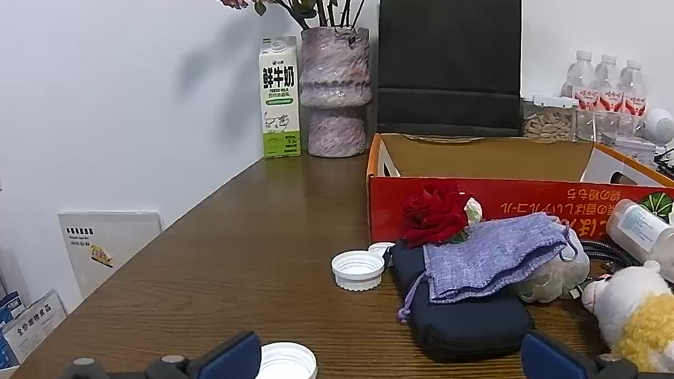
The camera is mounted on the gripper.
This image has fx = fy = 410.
(1) Move the dark blue case at (462,310), not the camera: which way, horizontally, gets it centred in the image?
Solution: left
(2) Up or down in the image: which way must the purple pouch move to reach the white cap at (283,372)?
Solution: down
(3) To bring the white cap at (283,372) to the red rose, is the motion to the right or to the left in the image?
Solution: right
(4) Hey, quick question: would the red rose be narrow enough for the gripper if the fingers open to 0.066 m? (yes/no)
Solution: Yes.
(5) how far and which way, in camera directions (left/right, up/down, forward/back), is the purple pouch at (488,258) from the dark blue case at (462,310)? Report lengths in meters. Roughly is fine.
Solution: 0.02 right, 0.03 up and 0.01 forward
(6) In screen terms, is the dark blue case at (462,310) up or down from the red rose?
Solution: down
